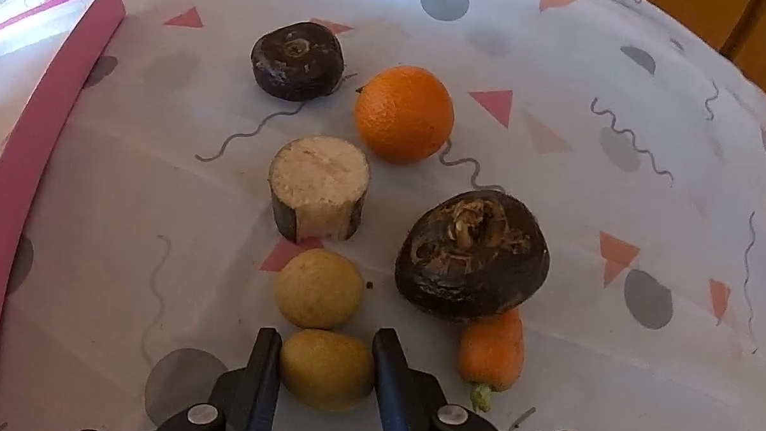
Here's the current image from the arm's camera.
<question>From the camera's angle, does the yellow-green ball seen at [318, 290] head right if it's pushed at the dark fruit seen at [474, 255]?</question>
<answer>Yes.</answer>
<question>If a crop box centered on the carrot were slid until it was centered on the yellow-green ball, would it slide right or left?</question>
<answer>Left.</answer>
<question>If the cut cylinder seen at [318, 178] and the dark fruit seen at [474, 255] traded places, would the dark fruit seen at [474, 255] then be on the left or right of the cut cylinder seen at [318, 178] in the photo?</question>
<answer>Left.</answer>
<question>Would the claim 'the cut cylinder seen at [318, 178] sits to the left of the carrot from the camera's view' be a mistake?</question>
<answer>No.</answer>
